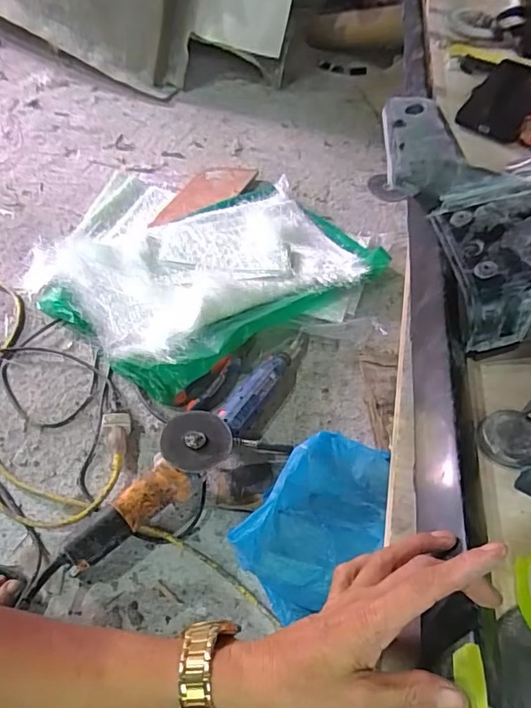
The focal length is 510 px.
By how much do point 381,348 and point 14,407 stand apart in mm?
656

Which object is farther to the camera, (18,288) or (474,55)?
(18,288)

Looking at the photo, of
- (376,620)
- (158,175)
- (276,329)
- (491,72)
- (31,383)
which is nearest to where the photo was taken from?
(376,620)

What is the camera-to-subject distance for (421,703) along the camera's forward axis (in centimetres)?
25.0

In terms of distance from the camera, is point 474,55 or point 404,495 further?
point 474,55

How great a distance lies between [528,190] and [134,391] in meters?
0.628

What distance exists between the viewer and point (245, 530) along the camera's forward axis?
1.874ft

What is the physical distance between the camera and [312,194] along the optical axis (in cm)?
129.8

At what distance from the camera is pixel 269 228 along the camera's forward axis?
113.7cm

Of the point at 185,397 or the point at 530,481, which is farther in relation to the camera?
the point at 185,397

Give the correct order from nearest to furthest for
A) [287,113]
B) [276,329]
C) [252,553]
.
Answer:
[252,553], [276,329], [287,113]

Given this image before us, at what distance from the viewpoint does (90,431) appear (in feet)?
2.679

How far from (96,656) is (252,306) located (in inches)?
29.74

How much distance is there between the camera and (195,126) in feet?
4.696

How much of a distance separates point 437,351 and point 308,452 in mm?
280

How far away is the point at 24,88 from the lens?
4.900 ft

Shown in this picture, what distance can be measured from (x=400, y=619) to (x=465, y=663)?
2.07 inches

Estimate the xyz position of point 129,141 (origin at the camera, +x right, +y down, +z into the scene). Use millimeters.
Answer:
(-334, -487, 1379)

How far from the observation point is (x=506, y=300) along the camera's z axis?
0.433 m

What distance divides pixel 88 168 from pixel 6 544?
0.922 metres

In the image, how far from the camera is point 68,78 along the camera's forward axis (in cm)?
154.2

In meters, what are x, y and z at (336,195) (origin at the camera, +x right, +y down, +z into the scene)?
(0.163, -0.340, 1.301)

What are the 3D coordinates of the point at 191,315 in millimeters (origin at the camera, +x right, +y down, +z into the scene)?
(-131, -53, 931)
